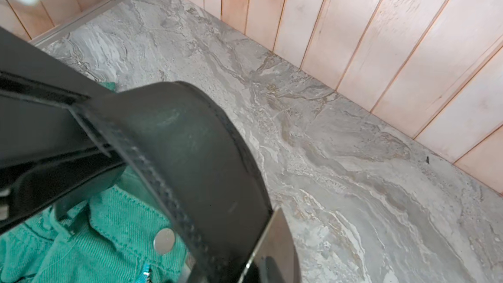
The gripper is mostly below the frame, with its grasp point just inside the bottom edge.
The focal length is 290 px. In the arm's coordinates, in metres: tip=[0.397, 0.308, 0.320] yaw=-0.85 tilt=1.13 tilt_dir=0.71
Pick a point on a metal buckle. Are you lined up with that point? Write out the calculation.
Metal buckle: at (270, 258)
Spot straight below the gripper: (239, 275)
Gap right in the image ≈ 0.010 m
Gap up in the image ≈ 0.002 m
Image right, in the arm's axes = (cos(yaw), sin(yaw)) = (cos(-0.85), sin(-0.85)) = (0.660, -0.751)
Image up, in the arm's axes = (-sin(yaw), cos(yaw)) = (0.751, 0.660)
Move = gap right * image right + gap up * image up = 0.010 * (0.660, -0.751) + 0.002 * (0.751, 0.660) = (0.008, -0.006) m
Goal = tip + move = (0.397, 0.308) + (0.008, -0.006) = (0.405, 0.302) m
Distance to move = sqrt(0.008^2 + (-0.006)^2) = 0.010 m
Lined up (within 0.02 m)? 0.010 < 0.02, so yes
